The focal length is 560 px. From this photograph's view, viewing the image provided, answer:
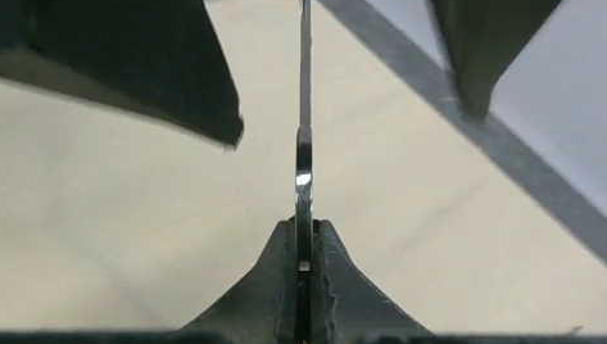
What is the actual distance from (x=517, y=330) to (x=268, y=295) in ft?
1.221

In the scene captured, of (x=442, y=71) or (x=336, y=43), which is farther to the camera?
(x=442, y=71)

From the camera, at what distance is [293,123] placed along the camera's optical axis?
466 mm

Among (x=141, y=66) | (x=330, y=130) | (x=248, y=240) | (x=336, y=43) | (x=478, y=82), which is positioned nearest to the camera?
(x=478, y=82)

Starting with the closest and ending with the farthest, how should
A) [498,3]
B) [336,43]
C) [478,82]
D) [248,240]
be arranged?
[498,3] → [478,82] → [248,240] → [336,43]

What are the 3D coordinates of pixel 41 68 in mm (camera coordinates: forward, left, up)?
(109, 51, 20)

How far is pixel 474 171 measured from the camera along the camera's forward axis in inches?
20.75

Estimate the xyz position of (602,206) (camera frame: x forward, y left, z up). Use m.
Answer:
(0.593, -0.324, -0.037)

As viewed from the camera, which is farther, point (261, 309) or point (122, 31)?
point (122, 31)

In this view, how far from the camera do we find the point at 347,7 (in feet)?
2.173

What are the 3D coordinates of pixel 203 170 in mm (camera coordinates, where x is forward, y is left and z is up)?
(390, 70, 1)

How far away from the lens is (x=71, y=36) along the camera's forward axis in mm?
112

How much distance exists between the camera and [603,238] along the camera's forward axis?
0.548 metres

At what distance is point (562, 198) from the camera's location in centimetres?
56.9

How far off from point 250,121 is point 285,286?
358 millimetres

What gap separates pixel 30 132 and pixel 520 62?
0.508m

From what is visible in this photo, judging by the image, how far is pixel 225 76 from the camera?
0.163 metres

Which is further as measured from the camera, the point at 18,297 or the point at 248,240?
the point at 248,240

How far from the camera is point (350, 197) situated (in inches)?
17.10

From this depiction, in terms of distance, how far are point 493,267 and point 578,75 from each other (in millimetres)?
268

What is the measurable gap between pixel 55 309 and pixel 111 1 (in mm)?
215

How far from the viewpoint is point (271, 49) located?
528mm

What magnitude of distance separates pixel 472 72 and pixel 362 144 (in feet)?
1.259
